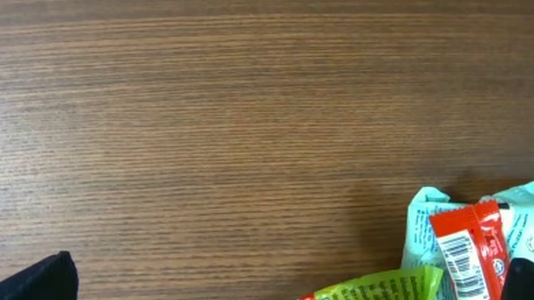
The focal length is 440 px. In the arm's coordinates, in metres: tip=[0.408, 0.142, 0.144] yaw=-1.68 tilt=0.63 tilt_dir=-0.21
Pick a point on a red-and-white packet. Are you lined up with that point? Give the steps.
Red-and-white packet: at (467, 227)
Where the gripper would land, going straight down: (270, 233)
Offset right in the picture ≈ 0.091 m
Offset up in the picture ≈ 0.005 m
Picture right, in the arm's axes = (cos(yaw), sin(yaw)) = (cos(-1.68), sin(-1.68)) = (-0.109, -0.994)
Picture up, in the arm's axes = (-sin(yaw), cos(yaw)) = (0.994, -0.109)
Move = offset right · picture right + offset up · picture up = 0.091 · (-0.109, -0.994) + 0.005 · (0.994, -0.109) = (-0.005, -0.091) m
Goal = tip + move = (0.408, 0.142) + (-0.005, -0.091) = (0.403, 0.051) m
Length of the move = √((-0.005)² + (-0.091)²) = 0.091 m
Lined up (within 0.02 m)? 0.091 ≥ 0.02, so no
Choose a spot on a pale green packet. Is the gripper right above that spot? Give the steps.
Pale green packet: at (529, 198)
Where the gripper would land, going straight down: (270, 233)
Offset right in the picture ≈ 0.129 m
Offset up in the picture ≈ 0.019 m
Picture right, in the arm's axes = (cos(yaw), sin(yaw)) = (cos(-1.68), sin(-1.68)) = (-0.109, -0.994)
Picture up, in the arm's axes = (-sin(yaw), cos(yaw)) = (0.994, -0.109)
Move = offset right · picture right + offset up · picture up = 0.129 · (-0.109, -0.994) + 0.019 · (0.994, -0.109) = (0.005, -0.130) m
Goal = tip + move = (0.408, 0.142) + (0.005, -0.130) = (0.413, 0.012) m
Length of the move = √(0.005² + (-0.130)²) = 0.130 m
Lined up (within 0.02 m)? 0.130 ≥ 0.02, so no
